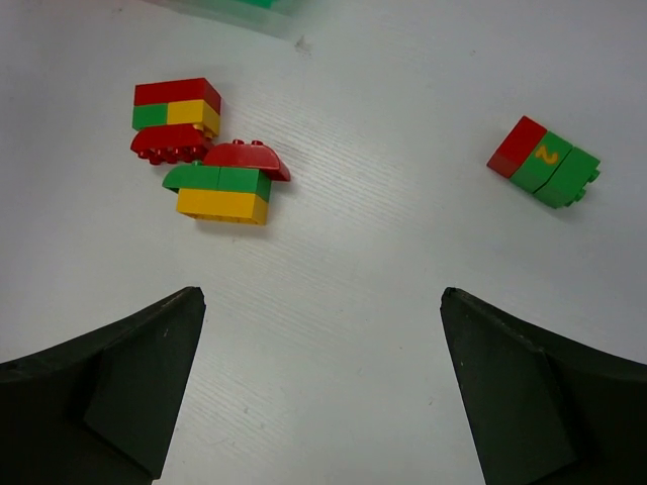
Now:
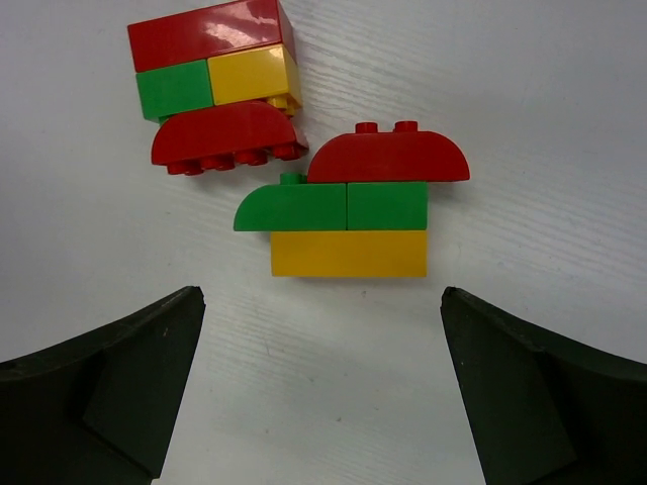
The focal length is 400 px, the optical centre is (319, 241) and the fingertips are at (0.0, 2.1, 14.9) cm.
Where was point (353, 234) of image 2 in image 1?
[219, 193]
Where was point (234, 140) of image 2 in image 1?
[171, 141]
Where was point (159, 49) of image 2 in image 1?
[147, 96]
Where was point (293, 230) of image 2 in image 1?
[191, 188]
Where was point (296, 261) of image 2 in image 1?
[190, 203]
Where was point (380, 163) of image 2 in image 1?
[238, 158]
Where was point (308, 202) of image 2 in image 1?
[201, 174]
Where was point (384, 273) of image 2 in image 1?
[231, 213]
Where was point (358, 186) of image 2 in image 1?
[226, 168]
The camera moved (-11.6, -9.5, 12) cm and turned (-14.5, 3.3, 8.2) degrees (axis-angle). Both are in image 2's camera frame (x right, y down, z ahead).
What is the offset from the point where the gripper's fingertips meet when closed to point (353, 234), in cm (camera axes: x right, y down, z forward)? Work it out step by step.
In image 1: (219, 193)
Lens distortion: small
Without the rotation = (219, 193) rotated by (14.5, -3.3, -8.2) degrees = (173, 101)
Shift in x = 173 - 353 = -180 px
Pixels from centre = 173 - 319 = -146 px
Depth = (focal length · move right - pixels from centre · move ahead) / shift = (400 · (-11.6) - (-146) · 12) / (-180) = (-4640 - (-1752)) / (-180) = -2888 / (-180) = 16.0 cm
Right of the camera = (x - centre x) · depth / focal length = (353 - 319) · 16.0 / 400 = 1.4 cm
Down from the camera = (y - centre y) · depth / focal length = (234 - 241) · 16.0 / 400 = -0.3 cm
From the fingertips = (right, down, depth) - fingertips = (1.4, -0.3, 16.0) - (0.0, 2.1, 14.9) = (1.4, -2.4, 1.1) cm
Would the fingertips close on that exact spot? no
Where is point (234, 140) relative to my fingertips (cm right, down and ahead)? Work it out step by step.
In image 1: (171, 141)
Lens distortion: small
Without the rotation = (171, 141) rotated by (14.5, -3.3, -8.2) degrees = (106, 48)
Shift in x = 106 - 234 = -128 px
Pixels from centre = 106 - 319 = -213 px
Depth = (focal length · move right - pixels from centre · move ahead) / shift = (400 · (-11.6) - (-213) · 12) / (-128) = (-4640 - (-2556)) / (-128) = -2084 / (-128) = 16.3 cm
Right of the camera = (x - centre x) · depth / focal length = (234 - 319) · 16.3 / 400 = -3.5 cm
Down from the camera = (y - centre y) · depth / focal length = (140 - 241) · 16.3 / 400 = -4.1 cm
From the fingertips = (right, down, depth) - fingertips = (-3.5, -4.1, 16.3) - (0.0, 2.1, 14.9) = (-3.5, -6.2, 1.4) cm
Would the fingertips close on that exact spot? no
